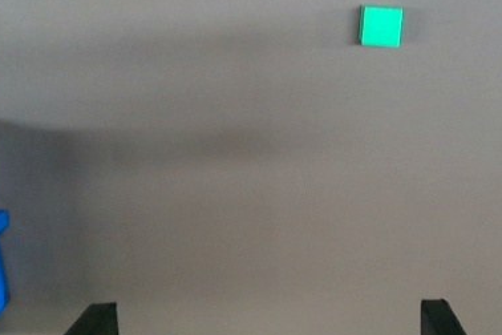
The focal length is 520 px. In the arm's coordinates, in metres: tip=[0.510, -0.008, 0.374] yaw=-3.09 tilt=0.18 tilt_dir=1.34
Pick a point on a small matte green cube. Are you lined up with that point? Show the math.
Small matte green cube: at (379, 20)
Spot straight below the gripper: (308, 75)
Error right in the picture ≈ 0.067 m
Error up in the picture ≈ 0.058 m
Picture right, in the arm's axes = (cos(yaw), sin(yaw)) = (cos(-3.09), sin(-3.09)) = (-0.999, -0.052)
Picture up, in the arm's axes = (-sin(yaw), cos(yaw)) = (0.052, -0.999)
Move = error right * picture right + error up * picture up = 0.067 * (-0.999, -0.052) + 0.058 * (0.052, -0.999) = (-0.064, -0.061) m
Goal = tip + move = (0.510, -0.008) + (-0.064, -0.061) = (0.446, -0.069) m
Distance to move = sqrt((-0.064)^2 + (-0.061)^2) = 0.088 m
Lined up (within 0.02 m)? 0.088 >= 0.02, so no
